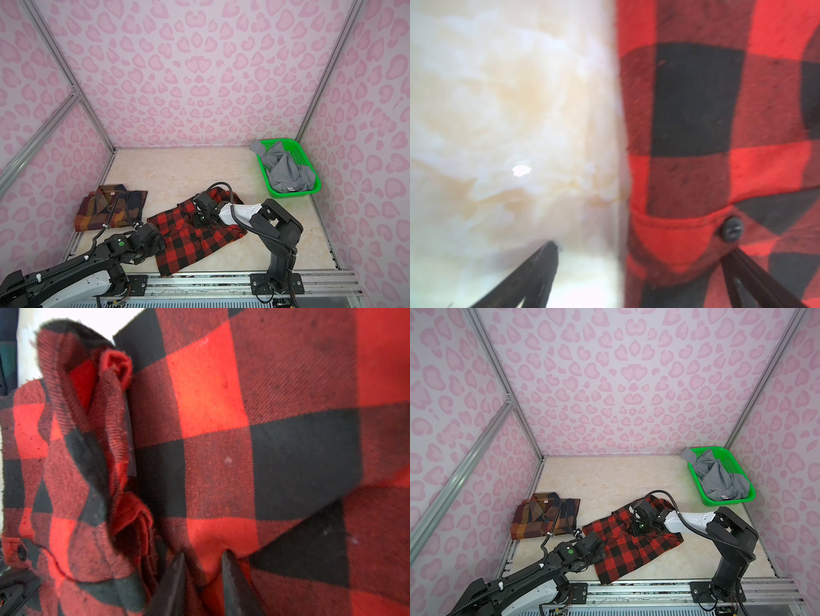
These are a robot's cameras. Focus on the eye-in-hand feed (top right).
How far sideways must you move the gripper to be aligned with the dark button @ (730, 229)? Roughly is fine. Write numbers in words.

five centimetres to the right

